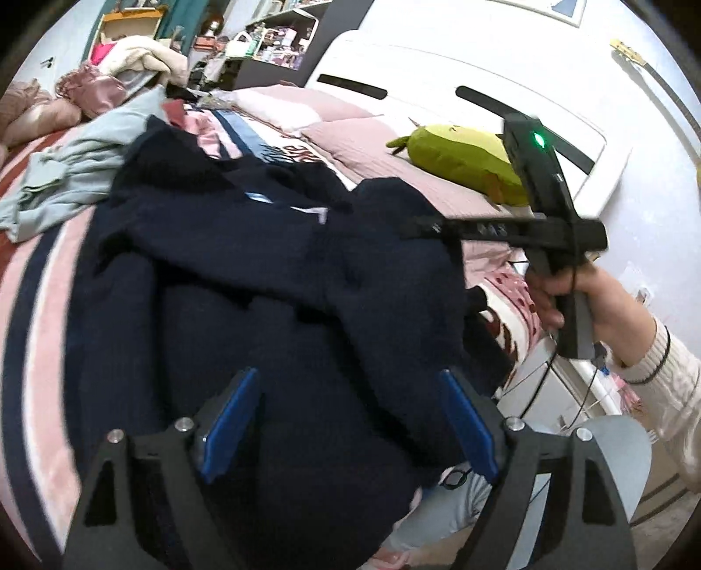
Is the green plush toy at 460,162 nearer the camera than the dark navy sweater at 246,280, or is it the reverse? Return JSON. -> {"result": "dark navy sweater"}
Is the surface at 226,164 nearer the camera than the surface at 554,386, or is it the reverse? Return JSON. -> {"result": "surface at 226,164"}
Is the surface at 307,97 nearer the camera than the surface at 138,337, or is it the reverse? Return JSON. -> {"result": "surface at 138,337"}
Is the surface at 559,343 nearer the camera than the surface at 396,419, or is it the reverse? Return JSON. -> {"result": "surface at 396,419"}
